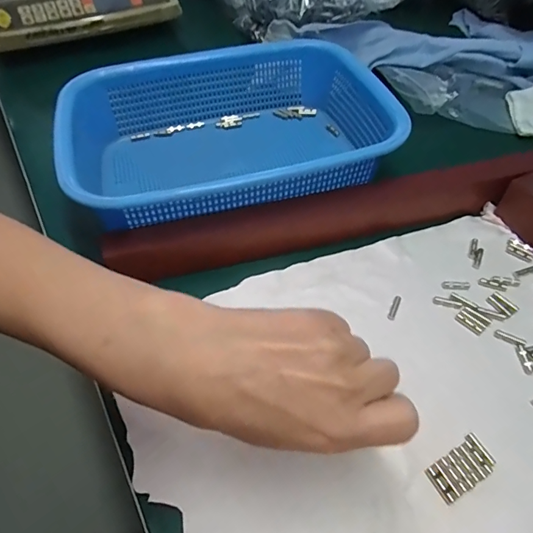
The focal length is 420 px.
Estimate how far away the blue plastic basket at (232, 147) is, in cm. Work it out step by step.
Opposite edges: (53, 160), (393, 95)
True size: about 33.5 cm
Size in pixels = sqrt((393 - 53)^2 + (160 - 95)^2) = 346 px
Depth = focal length * true size / size in pixels = 420 * 33.5 / 346 = 40.7 cm
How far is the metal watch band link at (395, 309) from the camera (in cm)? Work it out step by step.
Opposite edges: (399, 295), (389, 320)
True size: about 2.0 cm
Size in pixels = sqrt((399 - 389)^2 + (320 - 295)^2) = 27 px
Depth = focal length * true size / size in pixels = 420 * 2.0 / 27 = 31.1 cm
